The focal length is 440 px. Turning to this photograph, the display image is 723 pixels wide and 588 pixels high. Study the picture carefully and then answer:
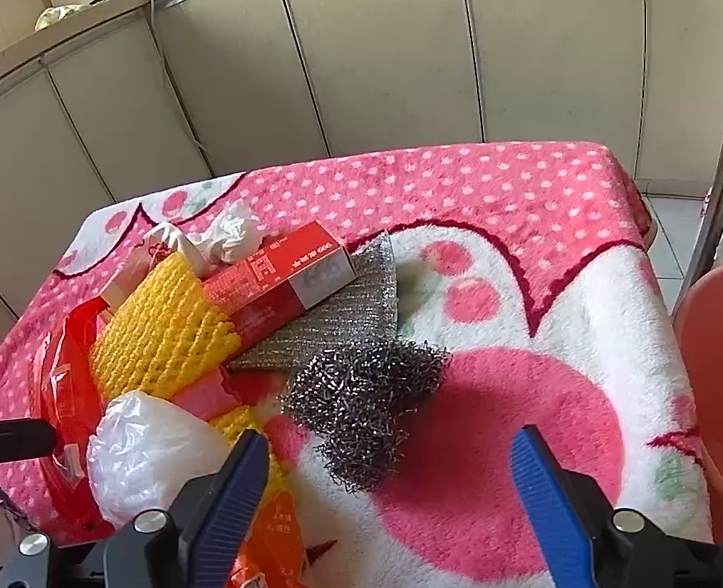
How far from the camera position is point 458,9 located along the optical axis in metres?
0.780

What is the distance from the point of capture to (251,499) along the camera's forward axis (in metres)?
0.097

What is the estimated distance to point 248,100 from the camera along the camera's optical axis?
1043mm

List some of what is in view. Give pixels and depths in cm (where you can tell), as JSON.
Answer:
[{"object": "foam net", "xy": [161, 328]}, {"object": "steel scourer", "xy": [367, 399], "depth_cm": 15.4}, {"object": "blanket-covered counter", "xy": [531, 192], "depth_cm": 27.5}]

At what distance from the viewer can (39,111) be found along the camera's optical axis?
646 millimetres

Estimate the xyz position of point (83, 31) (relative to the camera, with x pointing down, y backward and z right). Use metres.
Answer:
(-0.593, -0.702, -0.627)

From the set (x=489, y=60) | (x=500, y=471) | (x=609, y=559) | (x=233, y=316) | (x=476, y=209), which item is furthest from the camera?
(x=489, y=60)

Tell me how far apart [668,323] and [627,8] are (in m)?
0.888

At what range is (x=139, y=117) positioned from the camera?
3.046 ft

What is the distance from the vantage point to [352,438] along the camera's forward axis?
14.6 centimetres

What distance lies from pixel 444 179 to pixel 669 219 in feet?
3.096

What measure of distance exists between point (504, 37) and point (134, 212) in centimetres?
81.7

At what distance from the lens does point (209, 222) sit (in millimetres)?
352

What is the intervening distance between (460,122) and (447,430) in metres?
0.946

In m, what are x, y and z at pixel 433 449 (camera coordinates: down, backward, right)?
(0.065, -0.174, 0.030)

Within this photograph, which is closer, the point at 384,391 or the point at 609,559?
the point at 609,559

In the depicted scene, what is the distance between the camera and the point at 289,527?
0.144m

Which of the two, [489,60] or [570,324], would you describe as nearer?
[570,324]
